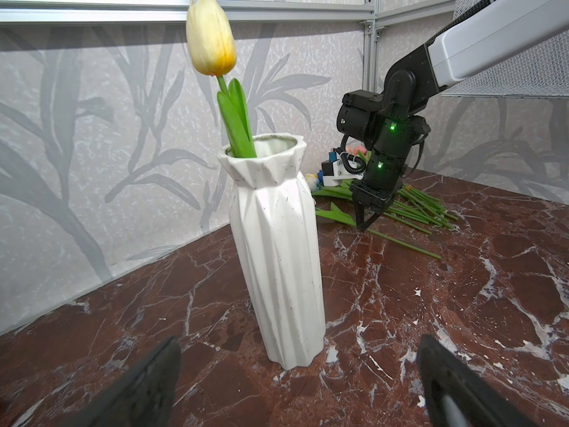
Question: Give me the depth of the spot at (x=291, y=145). Use millimeters. Format: JSON
Answer: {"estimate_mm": 211}

Question: Depth reading at the spot at (x=45, y=173) (millimeters)? Format: JSON
Answer: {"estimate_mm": 405}

Question: In this image, which is closer: the spot at (x=461, y=242) or the spot at (x=181, y=121)? Format: JSON
Answer: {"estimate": "spot at (x=461, y=242)"}

Question: Checking: how far is the spot at (x=304, y=390) from my camera right now (millimeters)? Format: JSON
Answer: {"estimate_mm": 265}

Question: Less than 200 millimeters between the lens and the spot at (x=258, y=336)? Format: JSON
Answer: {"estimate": false}

Question: what depth is the spot at (x=33, y=237) at
Use millimeters. Format: JSON
Answer: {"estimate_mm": 421}

